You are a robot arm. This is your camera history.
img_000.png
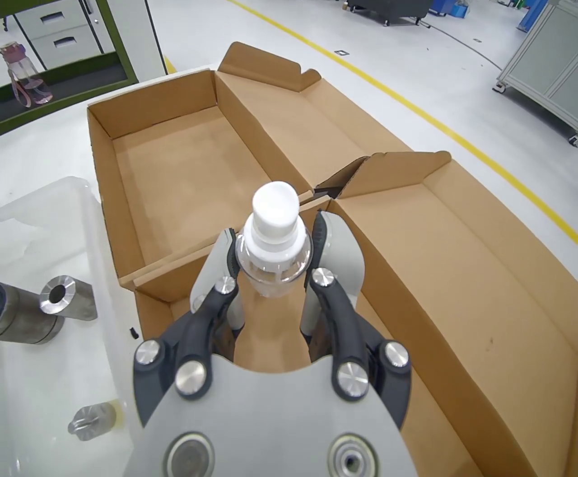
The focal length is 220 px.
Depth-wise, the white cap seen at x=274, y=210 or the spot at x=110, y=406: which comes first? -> The white cap seen at x=274, y=210.
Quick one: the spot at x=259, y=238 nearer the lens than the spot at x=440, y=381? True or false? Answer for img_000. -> True.
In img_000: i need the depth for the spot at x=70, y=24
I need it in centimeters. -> 115.1 cm.
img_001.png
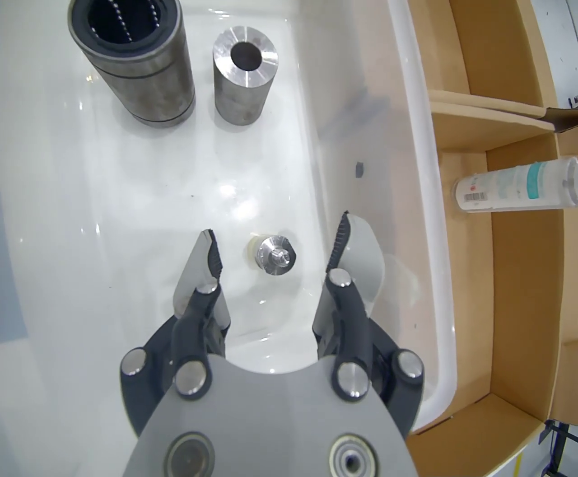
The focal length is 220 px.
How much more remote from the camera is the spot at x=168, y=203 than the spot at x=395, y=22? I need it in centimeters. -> 6.8 cm.
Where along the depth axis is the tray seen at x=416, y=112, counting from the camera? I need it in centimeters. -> 9.6 cm.
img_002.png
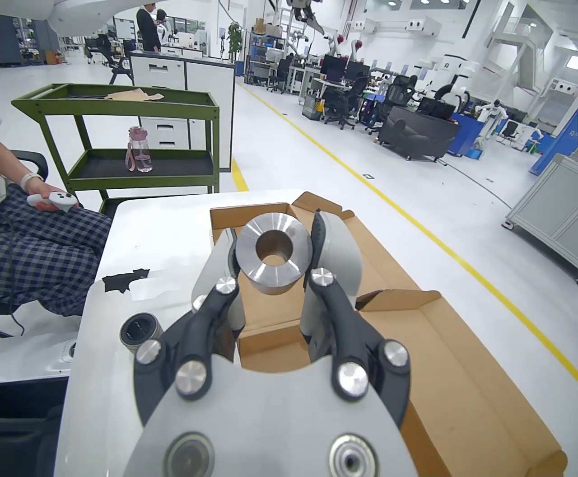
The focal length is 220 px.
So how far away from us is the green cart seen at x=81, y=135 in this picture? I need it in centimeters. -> 105.7 cm.
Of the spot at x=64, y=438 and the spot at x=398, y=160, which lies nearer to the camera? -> The spot at x=64, y=438.
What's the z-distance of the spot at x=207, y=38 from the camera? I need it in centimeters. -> 548.2 cm.
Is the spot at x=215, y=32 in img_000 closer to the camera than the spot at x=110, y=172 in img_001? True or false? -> False.
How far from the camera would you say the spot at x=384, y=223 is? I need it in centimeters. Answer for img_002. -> 181.7 cm.
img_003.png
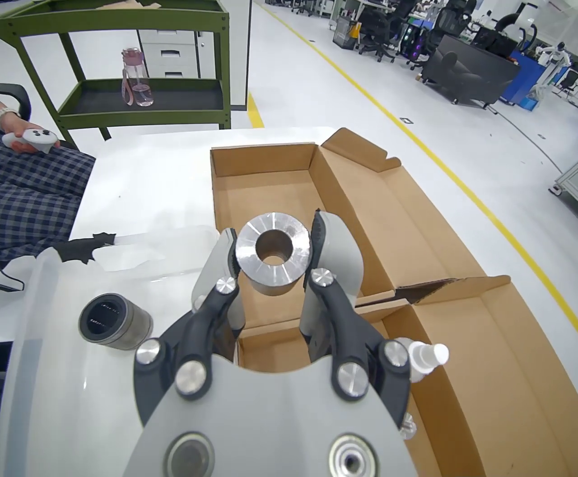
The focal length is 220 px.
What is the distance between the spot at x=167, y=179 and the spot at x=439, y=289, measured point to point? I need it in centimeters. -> 49.5 cm.
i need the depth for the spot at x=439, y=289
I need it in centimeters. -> 24.9 cm.
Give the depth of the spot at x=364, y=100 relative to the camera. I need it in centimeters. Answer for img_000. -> 157.3 cm.
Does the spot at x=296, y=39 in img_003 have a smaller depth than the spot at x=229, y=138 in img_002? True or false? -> False.
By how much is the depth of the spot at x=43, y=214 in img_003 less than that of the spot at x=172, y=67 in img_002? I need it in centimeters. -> 109.2 cm.
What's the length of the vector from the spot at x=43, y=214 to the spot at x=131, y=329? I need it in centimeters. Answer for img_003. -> 43.0 cm.
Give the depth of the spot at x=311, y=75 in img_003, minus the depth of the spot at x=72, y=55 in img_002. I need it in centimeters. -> -249.2 cm.
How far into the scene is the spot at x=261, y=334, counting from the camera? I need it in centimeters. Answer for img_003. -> 23.0 cm.
